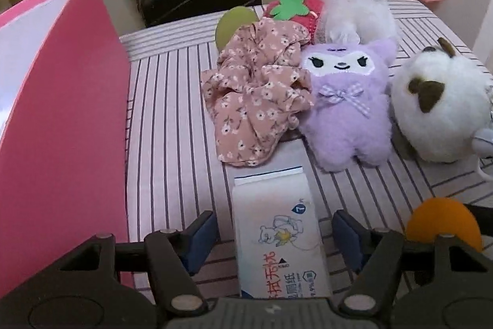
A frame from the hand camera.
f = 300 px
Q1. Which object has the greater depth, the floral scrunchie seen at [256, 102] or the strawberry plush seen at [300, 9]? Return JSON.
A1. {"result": "strawberry plush"}

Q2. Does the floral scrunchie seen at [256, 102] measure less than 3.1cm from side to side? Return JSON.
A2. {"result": false}

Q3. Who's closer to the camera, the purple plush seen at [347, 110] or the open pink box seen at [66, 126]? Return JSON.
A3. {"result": "open pink box"}

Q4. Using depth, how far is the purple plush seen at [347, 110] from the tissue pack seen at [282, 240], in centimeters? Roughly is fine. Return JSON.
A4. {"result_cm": 8}

